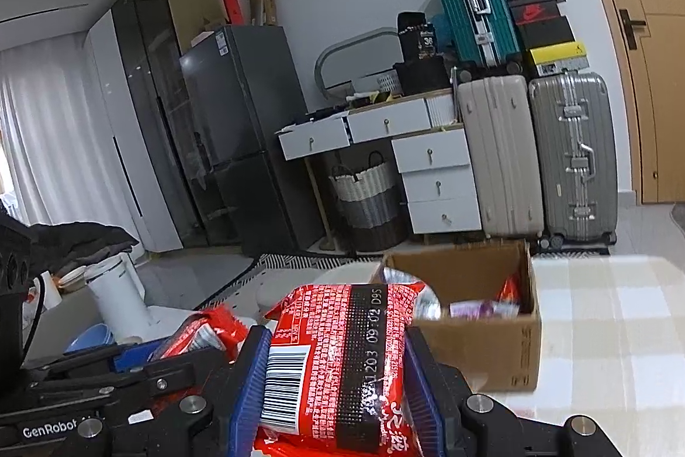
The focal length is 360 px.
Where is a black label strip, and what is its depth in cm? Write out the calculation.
Location: (365, 337)
Endpoints: (342, 366), (383, 368)
Size in the image = √((383 - 342)² + (368 - 366)²) = 41 px
Real size ≈ 1.2 cm
Distance from the camera = focal length × real size / size in the image = 360 × 1.2 / 41 = 10.5 cm
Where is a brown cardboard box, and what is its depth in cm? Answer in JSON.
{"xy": [494, 353], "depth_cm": 31.2}
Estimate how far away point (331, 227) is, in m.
2.235
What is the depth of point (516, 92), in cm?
122.9
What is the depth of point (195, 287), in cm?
227.5
